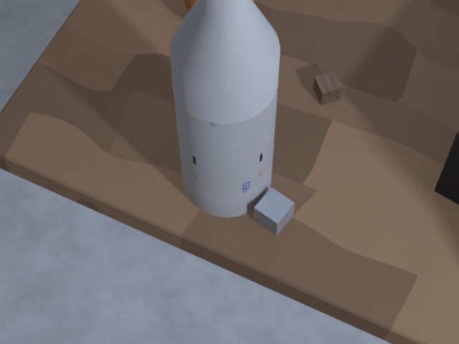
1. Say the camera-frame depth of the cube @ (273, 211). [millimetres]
776 mm
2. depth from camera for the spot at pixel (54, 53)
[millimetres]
882 mm
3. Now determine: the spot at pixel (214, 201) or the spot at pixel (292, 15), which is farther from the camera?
the spot at pixel (292, 15)
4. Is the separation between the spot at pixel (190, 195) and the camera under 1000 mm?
yes
